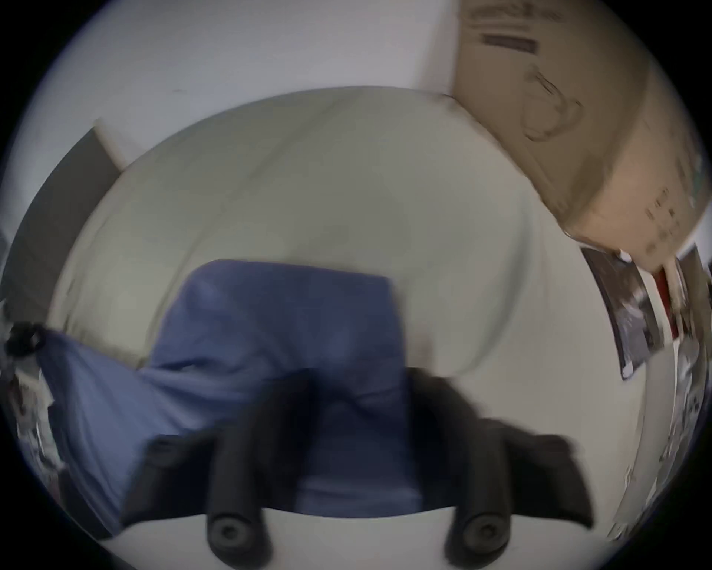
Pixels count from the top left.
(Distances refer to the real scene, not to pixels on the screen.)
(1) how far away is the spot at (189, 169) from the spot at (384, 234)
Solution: about 0.34 meters
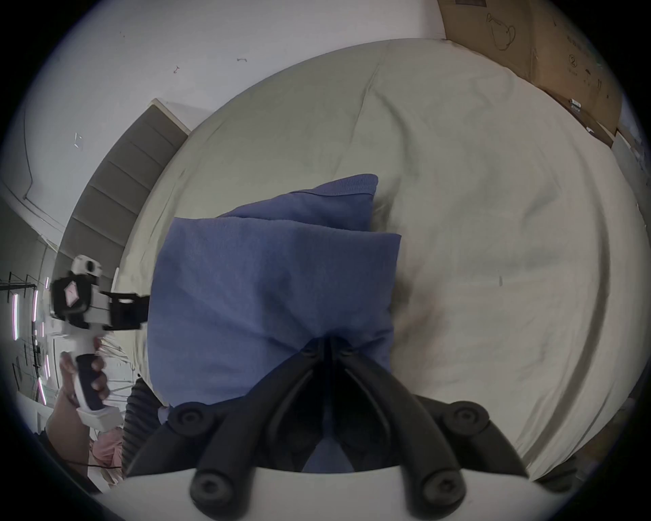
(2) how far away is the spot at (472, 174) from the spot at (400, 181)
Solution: about 0.06 meters
